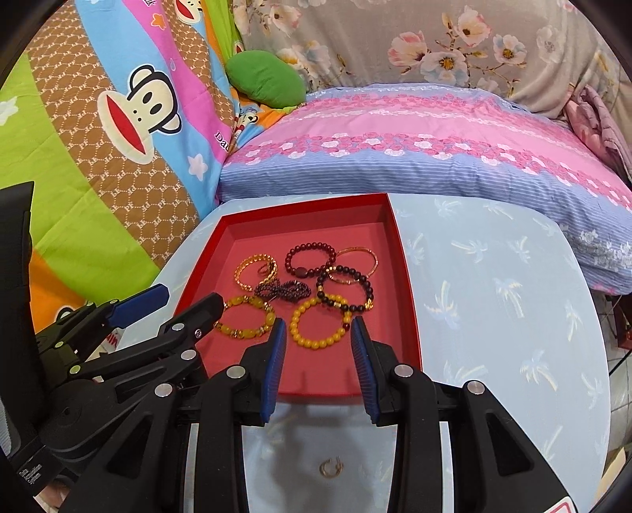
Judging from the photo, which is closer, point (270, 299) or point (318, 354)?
point (318, 354)

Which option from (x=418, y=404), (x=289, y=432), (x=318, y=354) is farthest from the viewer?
(x=318, y=354)

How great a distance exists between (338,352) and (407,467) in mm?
183

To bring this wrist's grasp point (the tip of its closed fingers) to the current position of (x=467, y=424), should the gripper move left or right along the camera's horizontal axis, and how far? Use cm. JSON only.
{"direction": "right", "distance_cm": 4.4}

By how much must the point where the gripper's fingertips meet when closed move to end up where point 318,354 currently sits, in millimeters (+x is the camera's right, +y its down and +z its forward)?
(1, 48, 93)

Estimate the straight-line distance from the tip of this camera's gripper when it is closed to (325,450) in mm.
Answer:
121

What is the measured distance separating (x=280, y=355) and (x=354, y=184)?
15.07 inches

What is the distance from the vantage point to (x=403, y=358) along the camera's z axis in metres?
0.198

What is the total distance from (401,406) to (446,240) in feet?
0.886

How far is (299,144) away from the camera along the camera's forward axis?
0.503 metres

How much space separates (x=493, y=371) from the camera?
0.545 ft

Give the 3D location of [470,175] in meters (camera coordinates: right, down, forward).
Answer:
(0.261, -0.154, 0.338)

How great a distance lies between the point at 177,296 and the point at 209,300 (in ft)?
0.748

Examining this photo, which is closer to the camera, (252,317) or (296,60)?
(252,317)

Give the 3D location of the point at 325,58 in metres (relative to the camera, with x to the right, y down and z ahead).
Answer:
(0.036, -0.924, 0.802)

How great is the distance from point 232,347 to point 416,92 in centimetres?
105.4

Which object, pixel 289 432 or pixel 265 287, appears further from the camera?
pixel 265 287

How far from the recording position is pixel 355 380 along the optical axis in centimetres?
19.8

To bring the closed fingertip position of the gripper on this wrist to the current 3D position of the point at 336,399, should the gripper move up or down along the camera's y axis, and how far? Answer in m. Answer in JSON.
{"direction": "down", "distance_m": 0.061}

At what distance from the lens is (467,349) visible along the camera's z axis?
189 millimetres

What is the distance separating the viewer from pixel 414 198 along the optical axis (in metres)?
0.353

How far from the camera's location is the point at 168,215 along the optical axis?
1.243 ft

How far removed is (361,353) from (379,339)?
13.6cm

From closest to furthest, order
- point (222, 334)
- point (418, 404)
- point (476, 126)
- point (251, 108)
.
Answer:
1. point (418, 404)
2. point (222, 334)
3. point (476, 126)
4. point (251, 108)

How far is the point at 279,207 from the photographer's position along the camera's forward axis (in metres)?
0.323

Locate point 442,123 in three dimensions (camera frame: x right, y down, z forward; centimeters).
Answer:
(32.4, -36.7, 49.5)

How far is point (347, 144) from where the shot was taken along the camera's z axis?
1.527ft
